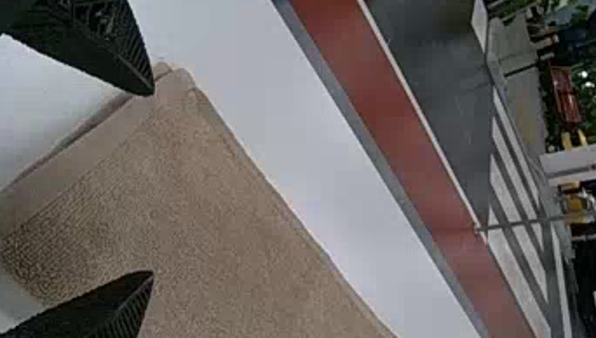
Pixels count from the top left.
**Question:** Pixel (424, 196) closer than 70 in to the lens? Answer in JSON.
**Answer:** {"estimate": false}

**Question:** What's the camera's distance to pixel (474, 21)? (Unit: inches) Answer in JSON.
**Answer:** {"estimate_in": 238.4}

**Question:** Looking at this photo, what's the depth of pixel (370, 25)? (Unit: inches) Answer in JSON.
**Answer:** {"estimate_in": 107.4}

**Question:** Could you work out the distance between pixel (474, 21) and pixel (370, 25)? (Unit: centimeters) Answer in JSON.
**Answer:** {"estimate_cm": 425.8}

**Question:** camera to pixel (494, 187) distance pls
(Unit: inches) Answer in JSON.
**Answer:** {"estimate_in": 166.0}

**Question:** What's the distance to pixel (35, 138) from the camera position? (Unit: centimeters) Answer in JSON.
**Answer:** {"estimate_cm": 19.8}

